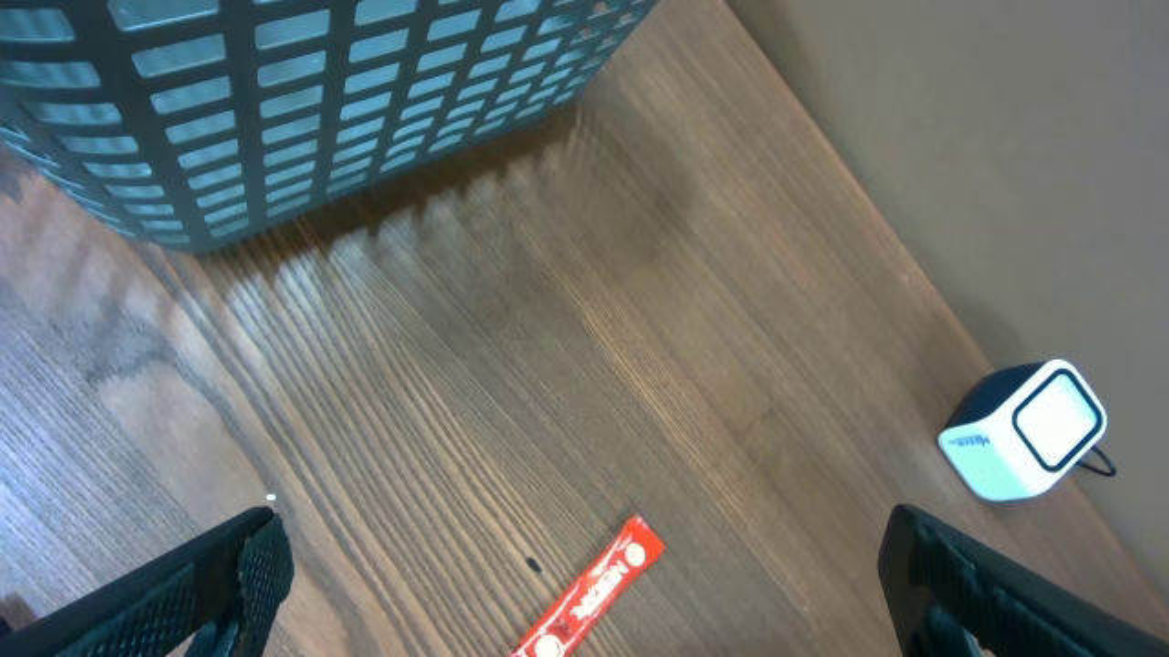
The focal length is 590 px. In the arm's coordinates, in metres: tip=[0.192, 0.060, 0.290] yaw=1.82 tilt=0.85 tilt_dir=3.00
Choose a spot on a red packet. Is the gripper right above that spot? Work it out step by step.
Red packet: at (634, 548)
Spot straight below the gripper: (384, 521)
Gap right in the picture ~ 0.171 m
Gap up in the picture ~ -0.017 m
Picture right, in the arm's axes = (cos(yaw), sin(yaw)) = (cos(1.82), sin(1.82)) = (-0.247, 0.969)
Picture up, in the arm's axes = (-sin(yaw), cos(yaw)) = (-0.969, -0.247)
Move = gap right * picture right + gap up * picture up = 0.171 * (-0.247, 0.969) + (-0.017) * (-0.969, -0.247) = (-0.026, 0.170) m
New position = tip + move = (0.192, 0.060) + (-0.026, 0.170) = (0.166, 0.230) m
Length of the move = sqrt((-0.026)**2 + 0.170**2) = 0.172 m
Lined up (within 0.02 m)? 0.172 >= 0.02, so no
